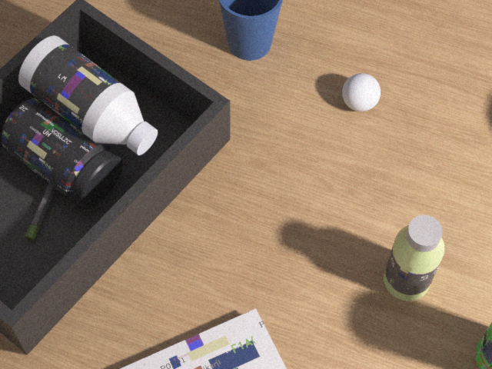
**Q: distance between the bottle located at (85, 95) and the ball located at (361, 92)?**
28.4 cm

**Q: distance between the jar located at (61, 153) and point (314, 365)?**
31.3 cm

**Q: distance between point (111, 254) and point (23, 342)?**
11.8 cm

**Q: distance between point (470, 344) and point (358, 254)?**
13.7 cm

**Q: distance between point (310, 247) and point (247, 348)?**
12.8 cm

